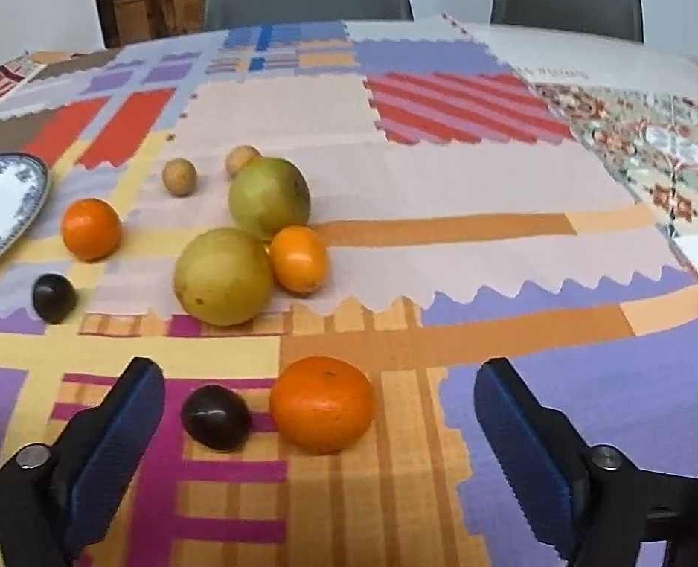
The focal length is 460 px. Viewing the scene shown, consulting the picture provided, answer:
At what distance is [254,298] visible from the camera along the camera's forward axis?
8.32 inches

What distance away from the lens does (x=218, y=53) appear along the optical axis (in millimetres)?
560

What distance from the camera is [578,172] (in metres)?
0.338

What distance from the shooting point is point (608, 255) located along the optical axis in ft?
0.876

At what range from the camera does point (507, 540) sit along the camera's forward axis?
15.4 centimetres

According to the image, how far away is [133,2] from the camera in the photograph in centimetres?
112.5

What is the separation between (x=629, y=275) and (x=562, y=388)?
0.346 ft

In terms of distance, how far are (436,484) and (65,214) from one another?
0.258 m

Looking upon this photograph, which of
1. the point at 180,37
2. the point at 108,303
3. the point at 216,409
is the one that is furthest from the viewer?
the point at 180,37

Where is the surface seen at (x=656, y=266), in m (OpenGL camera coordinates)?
(0.206, 0.005, -0.257)

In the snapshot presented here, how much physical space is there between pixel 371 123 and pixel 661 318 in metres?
0.287

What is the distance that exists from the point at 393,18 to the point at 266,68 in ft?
1.131

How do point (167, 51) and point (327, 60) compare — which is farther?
point (167, 51)

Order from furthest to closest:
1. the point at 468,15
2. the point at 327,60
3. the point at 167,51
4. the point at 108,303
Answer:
the point at 468,15 → the point at 167,51 → the point at 327,60 → the point at 108,303

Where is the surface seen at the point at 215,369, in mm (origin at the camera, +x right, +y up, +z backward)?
(-63, -42, -212)

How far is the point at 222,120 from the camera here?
1.313 feet

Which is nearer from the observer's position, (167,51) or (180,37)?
(167,51)

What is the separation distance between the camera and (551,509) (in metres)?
0.072

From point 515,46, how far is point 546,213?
1.449ft

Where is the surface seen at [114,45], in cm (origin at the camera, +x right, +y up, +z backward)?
(-74.9, 74.8, -118.3)

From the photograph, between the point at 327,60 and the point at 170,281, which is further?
the point at 327,60

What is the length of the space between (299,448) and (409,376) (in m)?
0.061

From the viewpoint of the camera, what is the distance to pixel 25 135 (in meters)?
0.410
